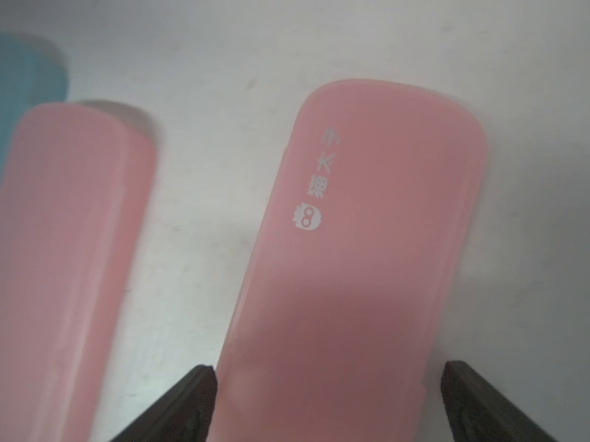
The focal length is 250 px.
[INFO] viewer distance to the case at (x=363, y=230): 99 mm
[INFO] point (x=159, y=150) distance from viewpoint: 134 mm
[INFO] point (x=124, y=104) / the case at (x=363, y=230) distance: 142 mm
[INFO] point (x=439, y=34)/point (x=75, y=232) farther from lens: Point (x=75, y=232)
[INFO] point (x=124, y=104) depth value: 142 mm
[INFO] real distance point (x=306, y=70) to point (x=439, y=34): 60 mm
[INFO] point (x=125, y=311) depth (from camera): 127 mm
